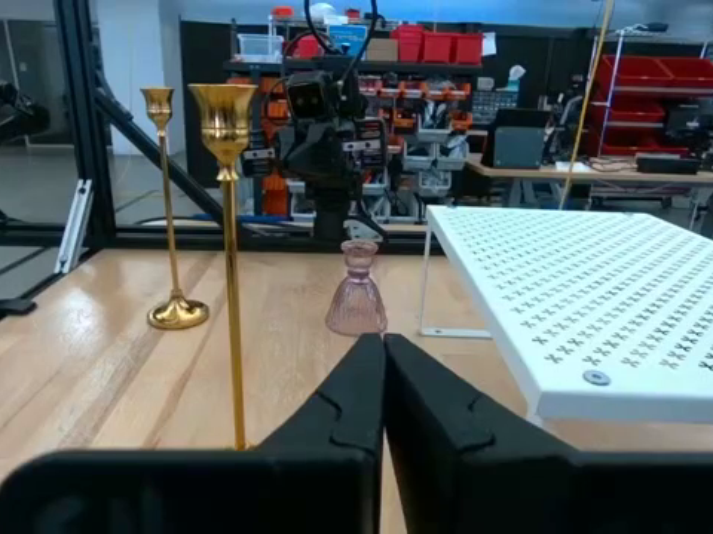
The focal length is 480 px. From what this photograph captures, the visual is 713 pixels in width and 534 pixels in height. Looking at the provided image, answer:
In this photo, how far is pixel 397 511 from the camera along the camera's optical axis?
11.58 inches

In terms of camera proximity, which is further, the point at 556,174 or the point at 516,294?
the point at 556,174

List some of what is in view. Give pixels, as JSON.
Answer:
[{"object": "holder", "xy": [226, 267]}]

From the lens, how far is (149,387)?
398 millimetres

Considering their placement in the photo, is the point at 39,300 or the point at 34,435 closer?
the point at 34,435

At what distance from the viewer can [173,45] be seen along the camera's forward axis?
12.987 feet

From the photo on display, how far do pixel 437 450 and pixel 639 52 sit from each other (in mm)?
5451

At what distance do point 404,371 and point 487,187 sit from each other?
2.941 m

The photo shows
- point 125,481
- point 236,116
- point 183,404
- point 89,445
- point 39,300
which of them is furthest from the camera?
point 39,300

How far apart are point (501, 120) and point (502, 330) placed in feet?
7.110

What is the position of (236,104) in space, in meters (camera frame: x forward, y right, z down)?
(0.213, -0.054, -0.073)

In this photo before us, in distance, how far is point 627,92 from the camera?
163.24 inches

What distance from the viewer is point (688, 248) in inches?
14.81

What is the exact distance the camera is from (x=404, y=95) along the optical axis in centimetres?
221.1

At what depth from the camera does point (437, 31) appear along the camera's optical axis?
7.027 feet

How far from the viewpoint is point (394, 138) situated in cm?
229.2

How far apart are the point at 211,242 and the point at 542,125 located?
1922mm

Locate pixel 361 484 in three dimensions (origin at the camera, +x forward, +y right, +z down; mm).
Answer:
(35, 0, 16)
